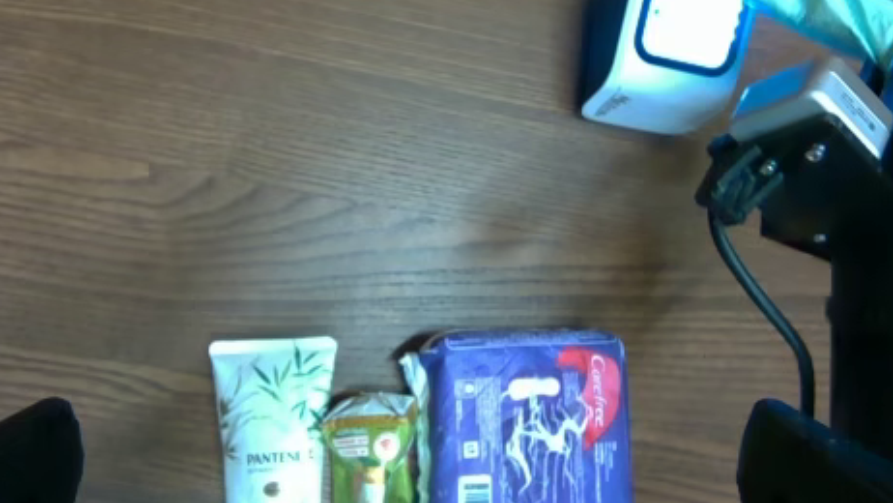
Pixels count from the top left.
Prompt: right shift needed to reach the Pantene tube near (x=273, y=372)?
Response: no

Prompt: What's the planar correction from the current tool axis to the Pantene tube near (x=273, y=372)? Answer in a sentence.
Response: The gripper should go 0.076 metres to the left and 0.180 metres down.

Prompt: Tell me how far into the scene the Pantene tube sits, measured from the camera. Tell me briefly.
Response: 0.378 metres, roughly.

